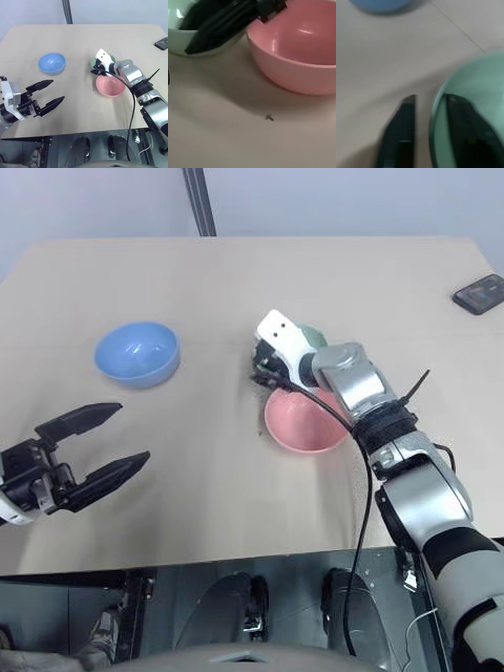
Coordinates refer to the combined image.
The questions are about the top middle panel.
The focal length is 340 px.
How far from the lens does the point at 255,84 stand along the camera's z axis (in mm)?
323

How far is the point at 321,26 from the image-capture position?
14.15 inches

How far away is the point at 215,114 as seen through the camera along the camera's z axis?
0.969ft

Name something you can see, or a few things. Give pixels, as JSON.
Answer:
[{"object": "small mint-green smooth bowl", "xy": [179, 9]}]

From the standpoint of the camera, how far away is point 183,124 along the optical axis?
286 mm

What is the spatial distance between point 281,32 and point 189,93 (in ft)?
0.40

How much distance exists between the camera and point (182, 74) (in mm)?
334

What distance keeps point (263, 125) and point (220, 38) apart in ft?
0.28

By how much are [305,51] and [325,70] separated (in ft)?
0.27

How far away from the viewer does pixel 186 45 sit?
0.33 metres

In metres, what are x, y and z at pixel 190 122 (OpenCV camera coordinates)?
(-0.051, 0.032, 0.289)

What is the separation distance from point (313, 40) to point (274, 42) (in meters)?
0.04

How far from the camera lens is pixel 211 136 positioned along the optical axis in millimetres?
277

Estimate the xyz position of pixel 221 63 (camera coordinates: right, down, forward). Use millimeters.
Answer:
(-31, -22, 347)

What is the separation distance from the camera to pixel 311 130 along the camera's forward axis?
0.926 ft
